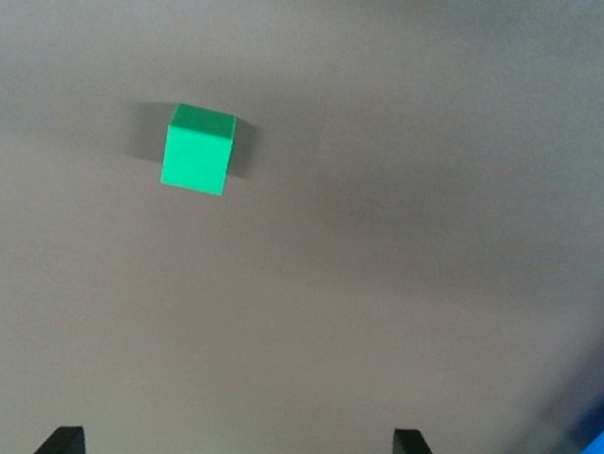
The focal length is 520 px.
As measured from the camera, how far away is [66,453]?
12.9cm

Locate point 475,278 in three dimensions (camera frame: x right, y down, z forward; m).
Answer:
(0.123, 0.037, 0.377)

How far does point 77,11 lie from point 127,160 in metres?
0.086

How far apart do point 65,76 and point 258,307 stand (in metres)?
0.201

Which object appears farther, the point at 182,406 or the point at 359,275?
the point at 182,406

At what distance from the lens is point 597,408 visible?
0.463 metres

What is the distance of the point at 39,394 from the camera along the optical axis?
17.01 inches

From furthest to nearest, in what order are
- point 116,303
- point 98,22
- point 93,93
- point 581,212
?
1. point 116,303
2. point 581,212
3. point 93,93
4. point 98,22

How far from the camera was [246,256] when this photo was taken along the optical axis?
14.23 inches

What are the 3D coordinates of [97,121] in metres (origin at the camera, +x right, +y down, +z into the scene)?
(-0.121, -0.062, 0.305)

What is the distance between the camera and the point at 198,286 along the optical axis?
14.73 inches

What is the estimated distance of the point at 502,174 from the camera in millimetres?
334

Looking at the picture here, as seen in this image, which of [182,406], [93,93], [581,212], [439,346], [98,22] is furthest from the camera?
[182,406]

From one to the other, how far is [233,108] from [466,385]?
30.3 centimetres

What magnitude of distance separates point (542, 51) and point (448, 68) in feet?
0.163

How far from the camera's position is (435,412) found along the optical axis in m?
0.460

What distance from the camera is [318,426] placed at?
1.526 ft

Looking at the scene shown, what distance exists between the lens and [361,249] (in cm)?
36.1

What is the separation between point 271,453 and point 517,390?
23.1cm

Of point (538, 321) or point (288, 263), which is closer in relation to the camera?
point (288, 263)

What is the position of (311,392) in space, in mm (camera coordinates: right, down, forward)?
(8, 142, 440)

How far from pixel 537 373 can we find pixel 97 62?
40.2cm

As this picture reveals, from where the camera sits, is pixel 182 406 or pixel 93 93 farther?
pixel 182 406
